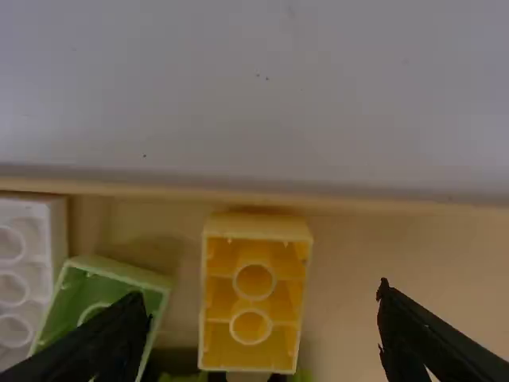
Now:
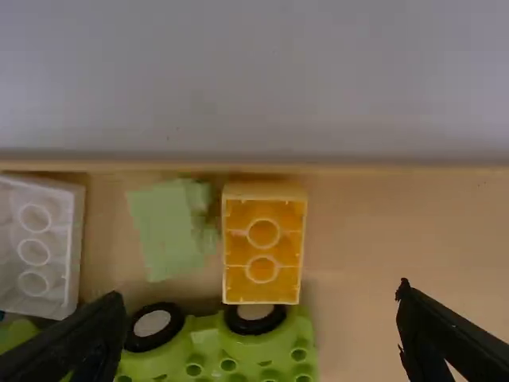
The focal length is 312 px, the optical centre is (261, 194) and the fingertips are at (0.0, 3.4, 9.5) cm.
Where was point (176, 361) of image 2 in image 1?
out of view
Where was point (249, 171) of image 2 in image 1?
[239, 202]
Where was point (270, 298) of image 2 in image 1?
[259, 365]
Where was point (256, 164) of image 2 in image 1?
[249, 193]
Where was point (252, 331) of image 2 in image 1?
out of view
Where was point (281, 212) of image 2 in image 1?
[278, 254]
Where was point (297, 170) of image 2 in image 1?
[299, 203]
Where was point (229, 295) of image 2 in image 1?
[206, 359]
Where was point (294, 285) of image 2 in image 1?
[290, 349]
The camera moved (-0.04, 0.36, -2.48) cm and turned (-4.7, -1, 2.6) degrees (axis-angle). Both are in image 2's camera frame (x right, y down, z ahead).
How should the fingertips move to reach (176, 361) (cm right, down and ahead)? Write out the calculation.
Match in image 1: out of view, so can't triangulate
Estimated depth ≈ 13.5 cm
Right of the camera = (x − centre x) × depth ÷ focal length = (176 − 261) × 13.5 ÷ 312 = -3.7 cm
Down from the camera = (y − centre y) × depth ÷ focal length = (361 − 194) × 13.5 ÷ 312 = 7.2 cm
Offset = (right, down, depth) − fingertips = (-3.7, 7.2, 13.5) − (0.0, 3.4, 9.5) = (-3.7, 3.8, 4.0) cm
Between the fingers? no
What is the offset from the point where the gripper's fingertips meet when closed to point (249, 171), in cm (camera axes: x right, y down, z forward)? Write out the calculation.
Match in image 1: (239, 202)
Lens distortion: small
Without the rotation = (239, 202) rotated by (4.7, 1, -2.6) degrees = (244, 177)
Parallax in y = 177 − 171 = 6 px, too small to triangulate
Estimated depth ≈ 13.3 cm
Right of the camera = (x − centre x) × depth ÷ focal length = (249 − 261) × 13.3 ÷ 312 = -0.5 cm
Down from the camera = (y − centre y) × depth ÷ focal length = (171 − 194) × 13.3 ÷ 312 = -1.0 cm
Offset = (right, down, depth) − fingertips = (-0.5, -1.0, 13.3) − (0.0, 3.4, 9.5) = (-0.5, -4.4, 3.8) cm
Between the fingers? no
